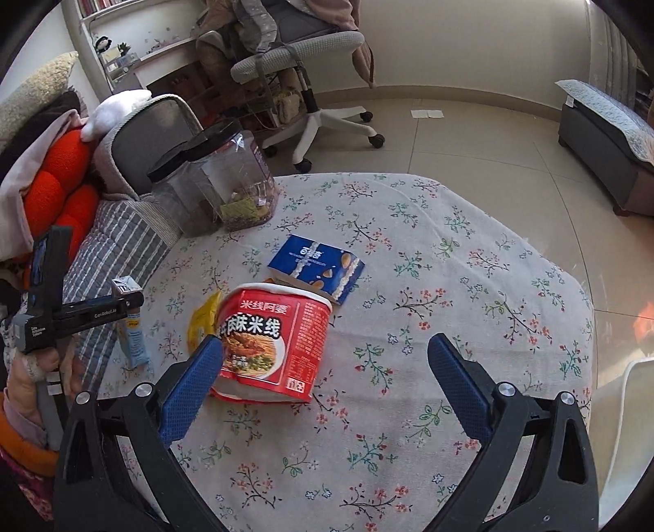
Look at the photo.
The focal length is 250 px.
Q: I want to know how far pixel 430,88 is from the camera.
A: about 114.5 cm
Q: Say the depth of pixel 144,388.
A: about 6.1 cm
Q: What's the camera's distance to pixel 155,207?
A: about 37.4 cm
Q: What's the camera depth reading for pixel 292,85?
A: about 113.5 cm
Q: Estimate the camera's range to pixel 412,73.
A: about 113.1 cm
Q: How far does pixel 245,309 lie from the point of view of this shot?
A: about 19.3 cm
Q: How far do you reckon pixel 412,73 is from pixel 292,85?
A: about 72.9 cm
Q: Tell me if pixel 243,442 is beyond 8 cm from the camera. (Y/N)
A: Y
